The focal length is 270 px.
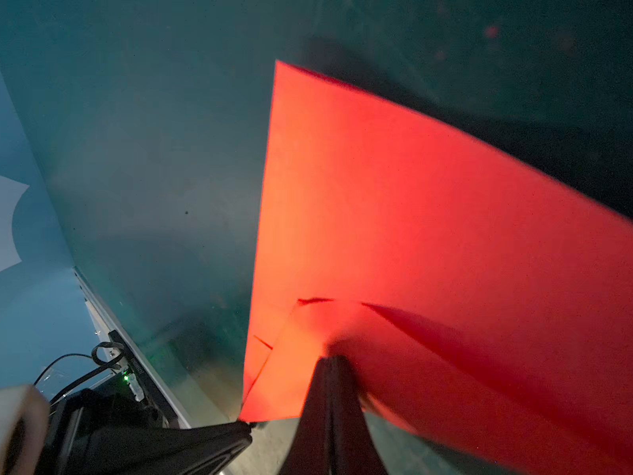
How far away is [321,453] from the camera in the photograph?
2.40 inches

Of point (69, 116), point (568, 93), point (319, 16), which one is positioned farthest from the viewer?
point (69, 116)

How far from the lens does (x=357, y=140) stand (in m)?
0.060

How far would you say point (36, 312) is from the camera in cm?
53.9

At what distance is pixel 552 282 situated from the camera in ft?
0.153

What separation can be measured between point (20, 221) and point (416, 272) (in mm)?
662

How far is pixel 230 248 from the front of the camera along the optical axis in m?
0.122

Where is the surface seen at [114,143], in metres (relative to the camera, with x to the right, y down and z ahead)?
(-0.129, -0.057, 0.171)

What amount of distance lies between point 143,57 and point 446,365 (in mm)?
157

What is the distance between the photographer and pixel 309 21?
6.1 centimetres

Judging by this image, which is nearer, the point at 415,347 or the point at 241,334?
the point at 415,347

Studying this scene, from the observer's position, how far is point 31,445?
0.463 ft

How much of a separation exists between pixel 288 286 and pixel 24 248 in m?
0.633

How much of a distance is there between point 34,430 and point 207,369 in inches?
3.38

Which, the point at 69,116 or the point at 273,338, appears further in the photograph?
the point at 69,116

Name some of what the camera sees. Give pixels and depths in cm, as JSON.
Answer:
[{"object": "paper plane", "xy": [415, 205], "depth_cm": 5.7}]

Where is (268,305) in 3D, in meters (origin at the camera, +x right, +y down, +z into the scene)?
(-0.019, 0.026, 0.113)

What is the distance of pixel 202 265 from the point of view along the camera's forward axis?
147 mm
